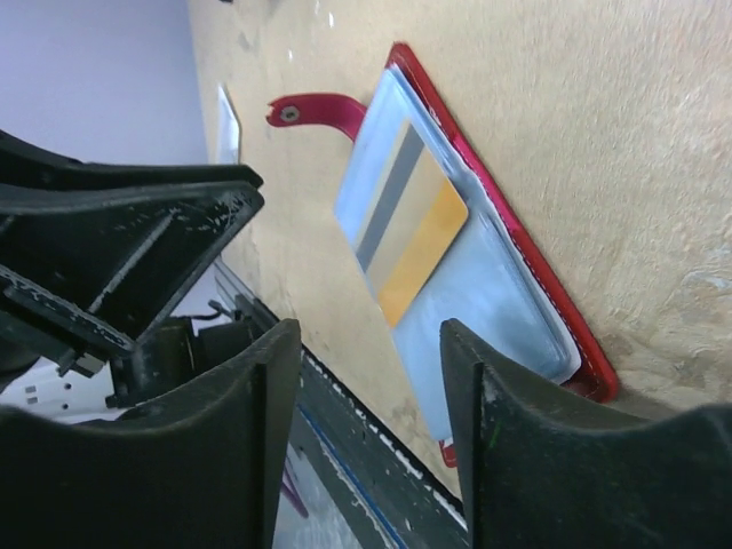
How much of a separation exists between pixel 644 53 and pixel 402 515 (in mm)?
254

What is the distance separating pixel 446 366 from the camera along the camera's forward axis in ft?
0.433

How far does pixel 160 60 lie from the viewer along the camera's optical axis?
63.8 cm

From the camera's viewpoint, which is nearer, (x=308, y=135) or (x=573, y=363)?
(x=573, y=363)

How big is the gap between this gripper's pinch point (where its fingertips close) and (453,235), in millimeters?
47

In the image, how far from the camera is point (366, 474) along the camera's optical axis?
30.3 cm

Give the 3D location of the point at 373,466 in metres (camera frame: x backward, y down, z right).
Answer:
(-0.291, 0.121, 0.000)

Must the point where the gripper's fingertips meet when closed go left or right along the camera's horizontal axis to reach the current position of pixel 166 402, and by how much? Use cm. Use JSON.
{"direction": "left", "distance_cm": 3.6}

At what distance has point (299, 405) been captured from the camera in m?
0.420

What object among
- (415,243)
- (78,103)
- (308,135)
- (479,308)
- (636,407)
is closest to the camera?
(636,407)

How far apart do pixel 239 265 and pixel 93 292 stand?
1.401 feet

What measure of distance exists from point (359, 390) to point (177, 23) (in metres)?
0.619

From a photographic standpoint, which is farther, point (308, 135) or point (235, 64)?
point (235, 64)

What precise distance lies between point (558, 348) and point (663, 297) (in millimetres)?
33

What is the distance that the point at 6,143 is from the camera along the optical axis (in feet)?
0.612

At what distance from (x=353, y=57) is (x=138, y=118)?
545 mm

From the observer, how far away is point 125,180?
19.6 centimetres

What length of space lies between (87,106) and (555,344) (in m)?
0.704

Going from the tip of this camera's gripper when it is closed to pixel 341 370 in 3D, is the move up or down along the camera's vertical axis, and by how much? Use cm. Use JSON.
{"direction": "down", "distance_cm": 4.8}

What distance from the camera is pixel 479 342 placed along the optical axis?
119 mm

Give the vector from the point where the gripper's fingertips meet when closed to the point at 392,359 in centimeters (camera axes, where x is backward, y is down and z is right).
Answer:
(-9.8, 2.8, 1.2)

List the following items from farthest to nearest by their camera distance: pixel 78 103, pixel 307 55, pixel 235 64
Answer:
pixel 78 103, pixel 235 64, pixel 307 55

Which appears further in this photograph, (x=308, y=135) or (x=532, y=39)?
(x=308, y=135)

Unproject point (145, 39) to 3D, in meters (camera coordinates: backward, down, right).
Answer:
(-0.624, -0.339, -0.321)

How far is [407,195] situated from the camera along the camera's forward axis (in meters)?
0.186

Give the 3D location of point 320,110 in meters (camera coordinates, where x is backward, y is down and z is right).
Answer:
(-0.224, -0.085, -0.026)

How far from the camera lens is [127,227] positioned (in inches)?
6.86
